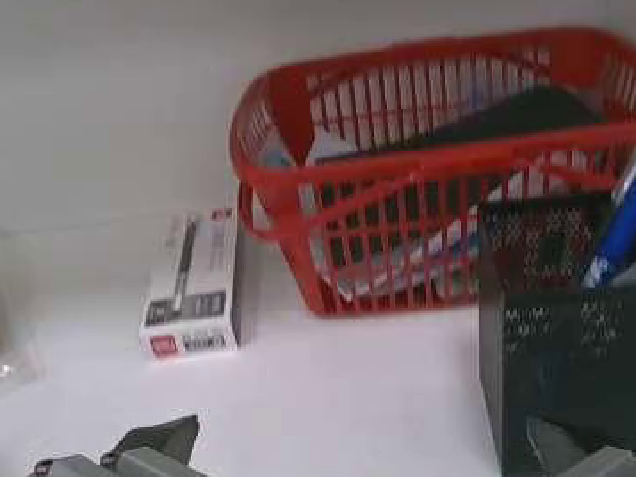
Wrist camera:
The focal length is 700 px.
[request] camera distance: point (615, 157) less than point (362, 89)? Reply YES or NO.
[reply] YES.
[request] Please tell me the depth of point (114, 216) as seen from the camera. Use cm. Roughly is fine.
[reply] 59
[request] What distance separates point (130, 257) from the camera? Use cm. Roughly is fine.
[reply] 54
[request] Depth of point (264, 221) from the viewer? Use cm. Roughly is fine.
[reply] 54
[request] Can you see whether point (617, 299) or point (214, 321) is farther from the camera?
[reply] point (214, 321)
